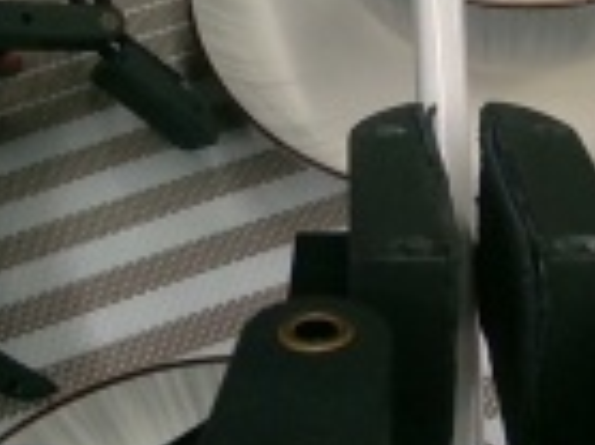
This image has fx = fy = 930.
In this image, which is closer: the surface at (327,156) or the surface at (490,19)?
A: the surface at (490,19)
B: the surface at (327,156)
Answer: A: the surface at (490,19)
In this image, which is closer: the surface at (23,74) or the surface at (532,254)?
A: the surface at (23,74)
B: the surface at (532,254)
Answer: B: the surface at (532,254)
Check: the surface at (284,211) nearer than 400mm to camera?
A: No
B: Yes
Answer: B: Yes
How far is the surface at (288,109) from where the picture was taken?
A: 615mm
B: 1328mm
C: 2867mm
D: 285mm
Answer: D: 285mm
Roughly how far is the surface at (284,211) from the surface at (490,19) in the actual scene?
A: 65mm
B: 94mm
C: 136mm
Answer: B: 94mm
